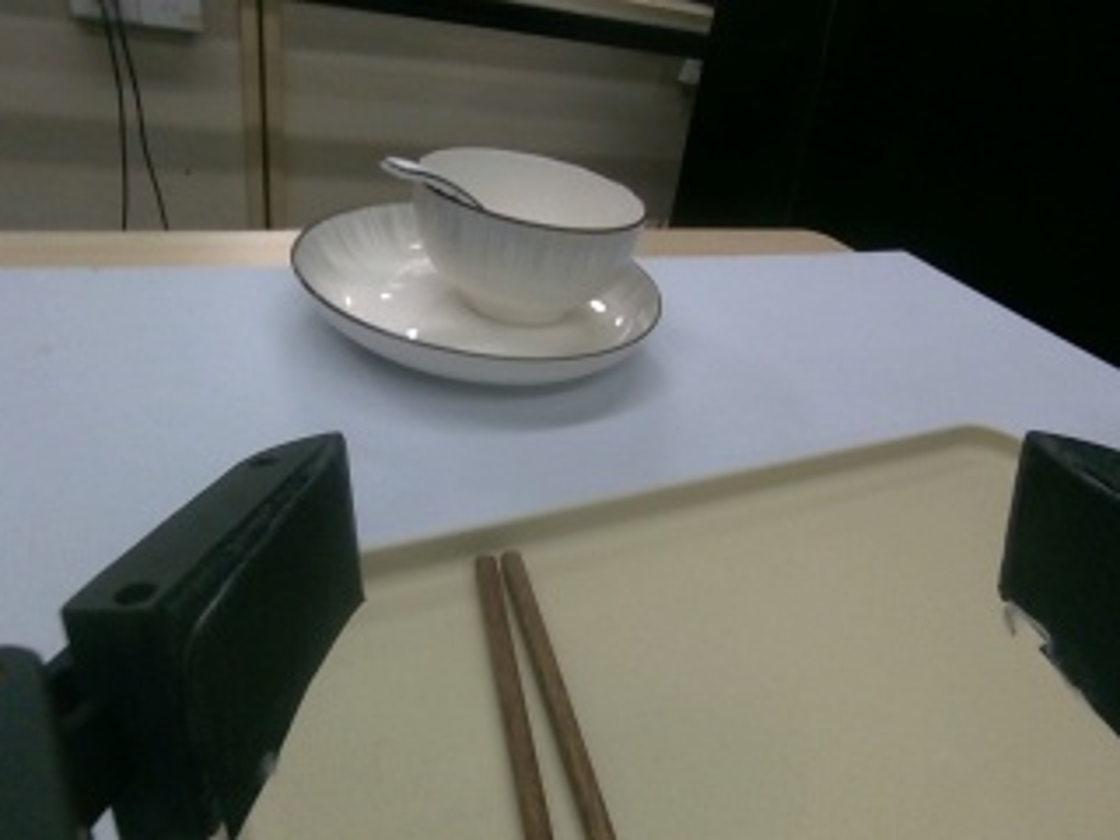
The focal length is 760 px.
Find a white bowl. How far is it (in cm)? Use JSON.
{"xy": [530, 253], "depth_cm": 33.3}
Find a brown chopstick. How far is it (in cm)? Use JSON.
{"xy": [495, 610], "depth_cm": 22.6}
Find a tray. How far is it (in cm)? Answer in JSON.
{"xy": [813, 691], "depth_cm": 23.3}
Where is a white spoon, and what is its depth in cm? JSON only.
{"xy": [400, 166], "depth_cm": 31.9}
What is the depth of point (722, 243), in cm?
64.9
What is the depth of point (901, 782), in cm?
21.3
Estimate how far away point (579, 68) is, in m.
1.65
